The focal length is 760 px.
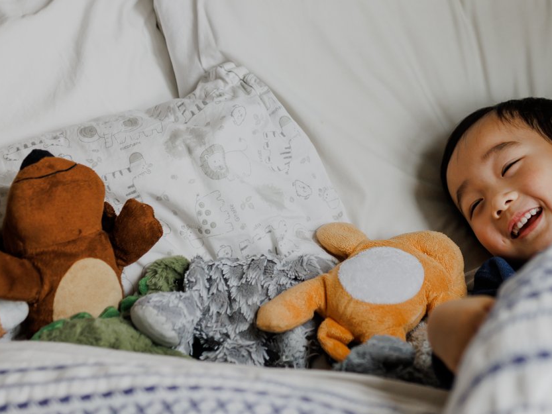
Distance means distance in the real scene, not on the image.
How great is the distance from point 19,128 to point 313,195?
45 centimetres

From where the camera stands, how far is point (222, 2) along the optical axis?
1229 mm

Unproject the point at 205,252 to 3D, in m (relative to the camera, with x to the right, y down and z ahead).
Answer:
(-0.10, 0.06, 1.08)

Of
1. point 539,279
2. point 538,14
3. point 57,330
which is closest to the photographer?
point 539,279

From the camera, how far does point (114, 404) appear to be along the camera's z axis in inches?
25.9

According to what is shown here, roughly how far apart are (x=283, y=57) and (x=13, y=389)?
2.32ft

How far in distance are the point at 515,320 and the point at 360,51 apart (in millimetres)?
773

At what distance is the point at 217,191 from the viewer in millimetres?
1081

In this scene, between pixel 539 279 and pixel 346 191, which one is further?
pixel 346 191

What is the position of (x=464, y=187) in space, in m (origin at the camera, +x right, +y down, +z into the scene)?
(0.28, -0.03, 1.09)

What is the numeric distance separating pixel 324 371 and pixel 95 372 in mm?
226

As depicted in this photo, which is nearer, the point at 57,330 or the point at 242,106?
the point at 57,330

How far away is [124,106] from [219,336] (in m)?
0.44

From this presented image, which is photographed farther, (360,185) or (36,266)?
(360,185)

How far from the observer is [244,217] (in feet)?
3.56

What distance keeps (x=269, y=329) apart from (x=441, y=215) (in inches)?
15.2

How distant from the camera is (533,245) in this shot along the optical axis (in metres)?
1.02

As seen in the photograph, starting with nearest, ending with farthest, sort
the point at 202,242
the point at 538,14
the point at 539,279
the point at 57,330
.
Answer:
the point at 539,279 < the point at 57,330 < the point at 202,242 < the point at 538,14

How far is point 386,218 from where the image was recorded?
1149mm

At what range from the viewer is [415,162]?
1.20 metres

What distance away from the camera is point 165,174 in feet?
3.52

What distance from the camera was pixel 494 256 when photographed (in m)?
1.09

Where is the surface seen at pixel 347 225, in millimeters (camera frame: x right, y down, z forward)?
(104, 27, 1095)
